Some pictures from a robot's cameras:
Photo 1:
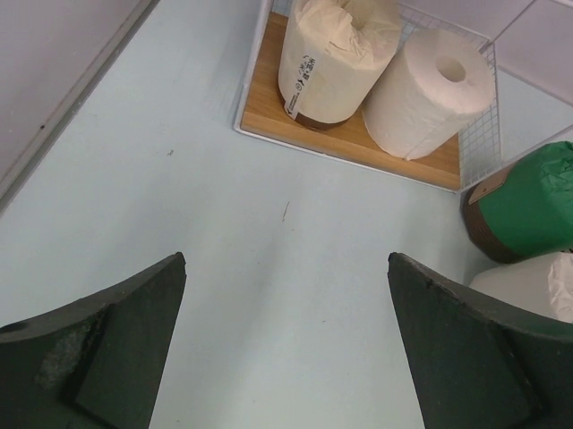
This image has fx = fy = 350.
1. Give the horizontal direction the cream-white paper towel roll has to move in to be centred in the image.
left
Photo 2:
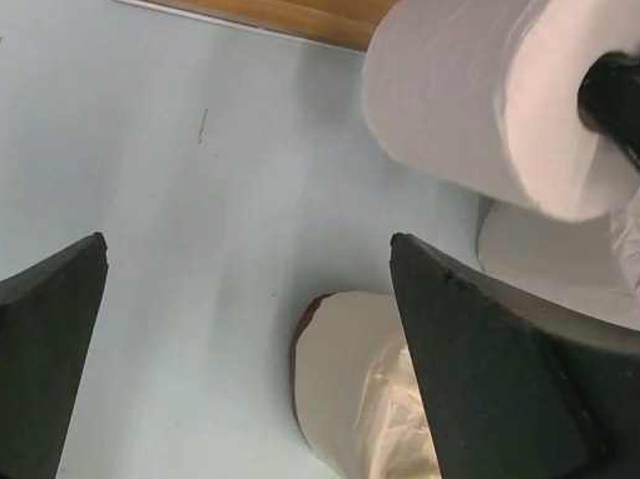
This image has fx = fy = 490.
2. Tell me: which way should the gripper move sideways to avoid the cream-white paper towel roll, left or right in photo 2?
left
